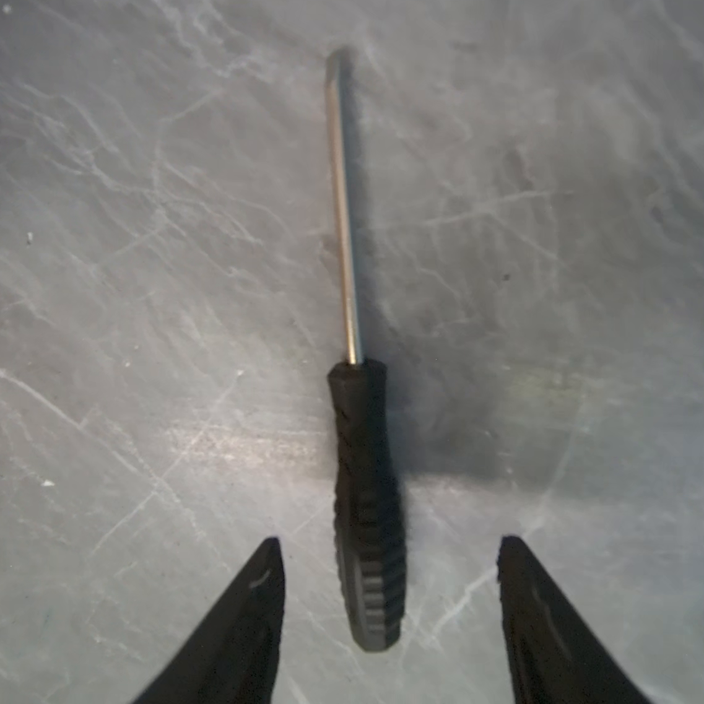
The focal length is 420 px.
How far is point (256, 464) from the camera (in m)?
0.12
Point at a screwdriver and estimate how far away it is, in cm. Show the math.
Location: (370, 529)
Endpoints: (335, 51), (378, 651)
Apparent size = sqrt((378 - 335)**2 + (651 - 51)**2) = 602 px
Physical size ~ 14.7 cm
Distance = focal length * physical size / apparent size = 420 * 14.7 / 602 = 10.3 cm
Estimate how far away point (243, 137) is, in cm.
10.6
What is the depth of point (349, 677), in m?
0.14
